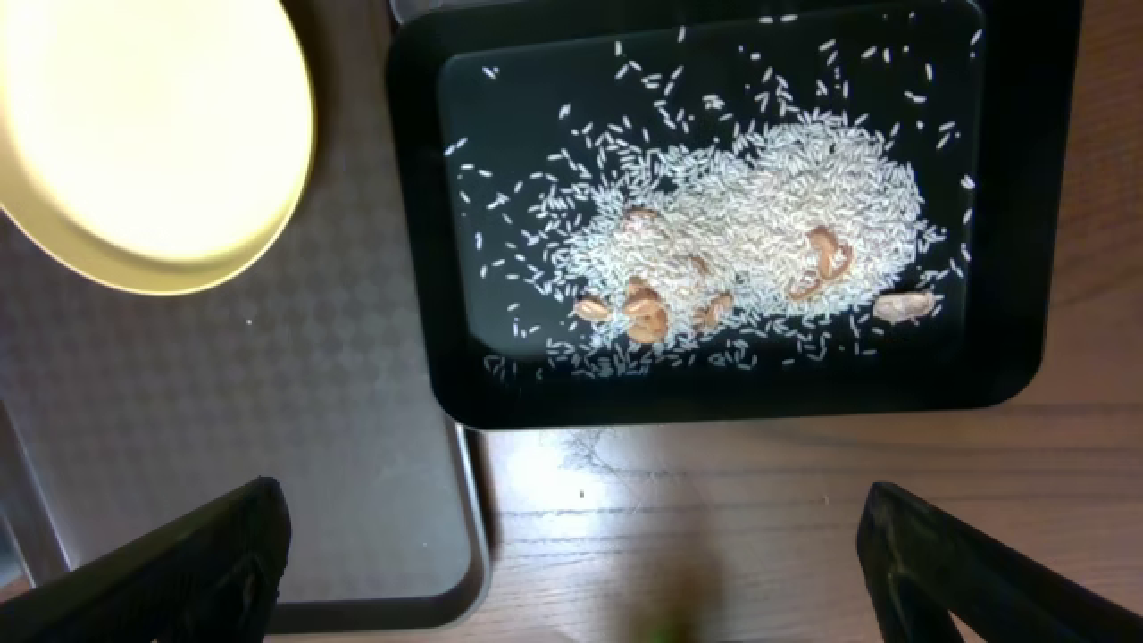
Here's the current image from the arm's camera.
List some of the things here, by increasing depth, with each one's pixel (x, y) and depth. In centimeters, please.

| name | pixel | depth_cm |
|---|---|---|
| black tray | [981, 93] | 25.7 |
| brown nut | [822, 240] | 27.8 |
| brown nut | [634, 218] | 28.5 |
| brown nut | [708, 318] | 29.4 |
| brown nut | [645, 302] | 29.4 |
| yellow bowl | [149, 147] | 29.8 |
| brown nut | [652, 329] | 29.8 |
| brown nut | [590, 308] | 29.9 |
| gray baking tray | [306, 370] | 32.3 |

